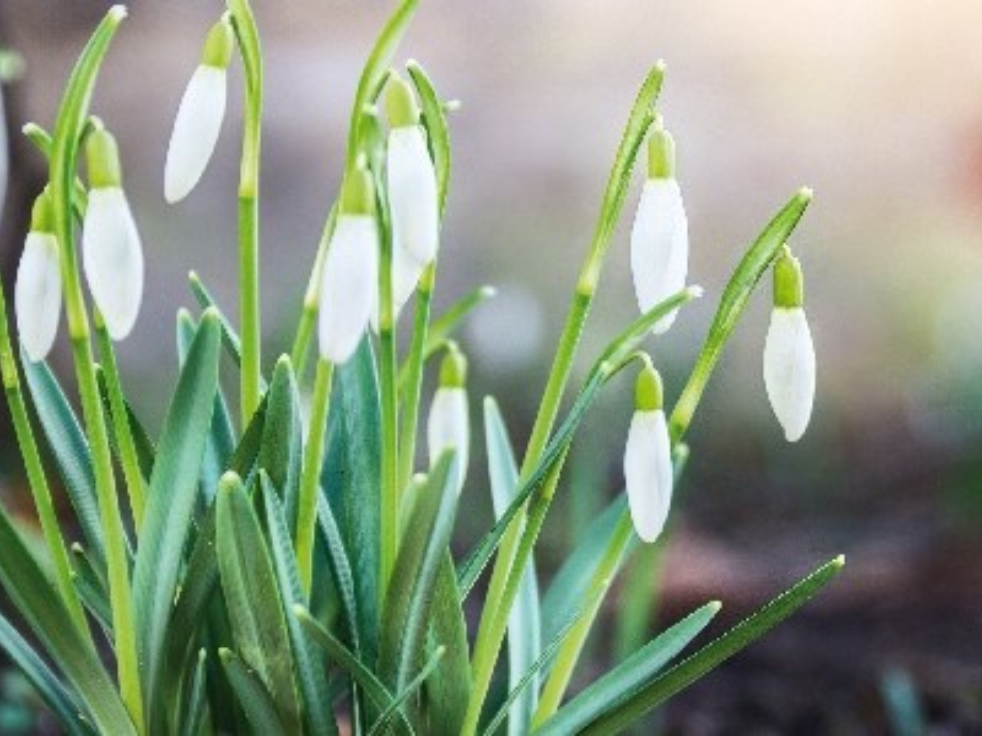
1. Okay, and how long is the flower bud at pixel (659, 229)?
1.1 inches
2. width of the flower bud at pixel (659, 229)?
0.3 inches
